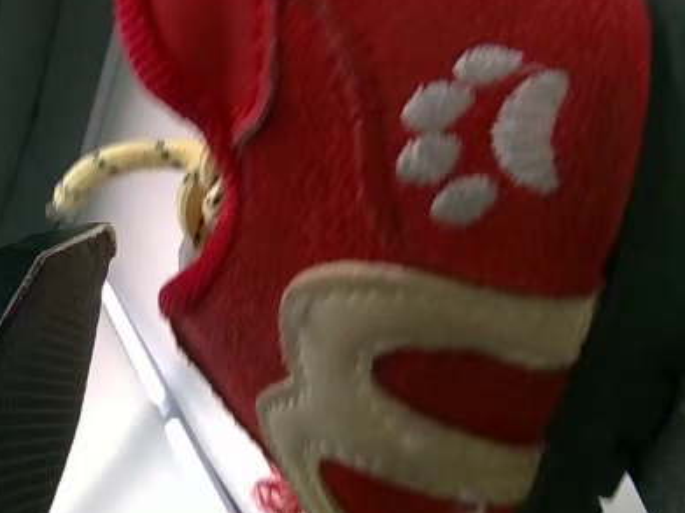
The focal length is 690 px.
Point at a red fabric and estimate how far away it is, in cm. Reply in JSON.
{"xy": [288, 14], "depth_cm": 7.5}
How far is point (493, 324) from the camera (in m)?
0.07
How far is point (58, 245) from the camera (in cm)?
8.6
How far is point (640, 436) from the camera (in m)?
0.08
